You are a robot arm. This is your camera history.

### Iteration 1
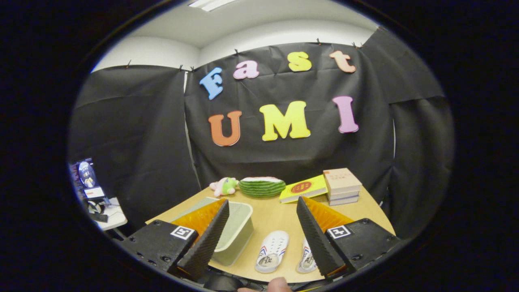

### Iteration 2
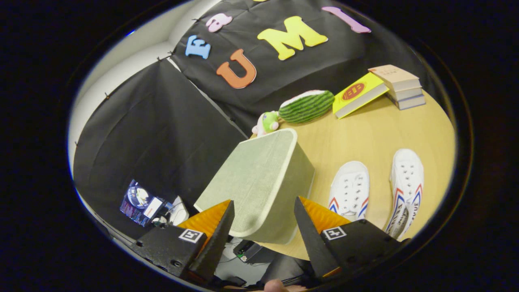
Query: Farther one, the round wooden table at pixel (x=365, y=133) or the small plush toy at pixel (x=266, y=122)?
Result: small plush toy
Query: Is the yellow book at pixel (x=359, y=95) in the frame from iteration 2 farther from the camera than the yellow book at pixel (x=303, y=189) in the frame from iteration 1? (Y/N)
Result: N
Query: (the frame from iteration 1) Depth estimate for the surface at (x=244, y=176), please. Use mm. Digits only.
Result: 1022
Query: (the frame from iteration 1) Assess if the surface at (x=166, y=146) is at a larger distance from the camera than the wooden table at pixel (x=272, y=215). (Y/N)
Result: Y
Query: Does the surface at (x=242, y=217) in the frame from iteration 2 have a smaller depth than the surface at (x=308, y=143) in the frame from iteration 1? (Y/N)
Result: Y
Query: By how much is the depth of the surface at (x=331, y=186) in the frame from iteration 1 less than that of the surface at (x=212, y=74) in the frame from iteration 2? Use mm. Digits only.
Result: 281
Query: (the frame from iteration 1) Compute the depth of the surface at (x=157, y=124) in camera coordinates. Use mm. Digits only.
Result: 812
